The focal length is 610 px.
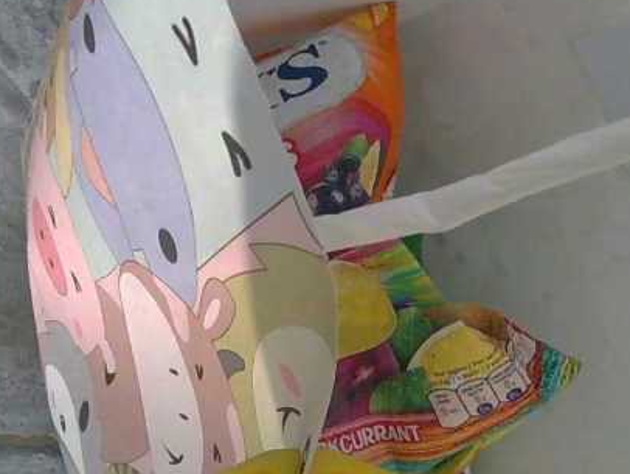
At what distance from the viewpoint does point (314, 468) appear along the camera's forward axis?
8.0 centimetres

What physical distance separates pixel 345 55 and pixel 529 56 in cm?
6.6

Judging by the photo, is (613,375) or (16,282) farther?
(16,282)

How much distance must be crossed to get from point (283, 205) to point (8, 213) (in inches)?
10.10

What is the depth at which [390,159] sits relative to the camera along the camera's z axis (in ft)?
0.545

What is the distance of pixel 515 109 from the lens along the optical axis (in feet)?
0.683

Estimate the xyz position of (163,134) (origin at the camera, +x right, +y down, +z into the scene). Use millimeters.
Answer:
(-23, -15, 91)

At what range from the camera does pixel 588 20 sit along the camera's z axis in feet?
0.596

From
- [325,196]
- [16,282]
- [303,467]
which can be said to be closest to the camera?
[303,467]

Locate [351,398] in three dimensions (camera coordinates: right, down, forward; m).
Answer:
(0.010, 0.043, 0.161)

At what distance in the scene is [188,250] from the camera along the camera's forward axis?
0.093 m

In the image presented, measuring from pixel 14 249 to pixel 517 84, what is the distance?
237 mm

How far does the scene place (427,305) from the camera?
0.164 m

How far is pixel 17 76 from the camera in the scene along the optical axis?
0.297 m

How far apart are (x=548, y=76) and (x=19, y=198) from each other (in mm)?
242

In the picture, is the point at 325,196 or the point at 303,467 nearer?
the point at 303,467

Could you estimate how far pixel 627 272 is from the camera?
0.194 metres
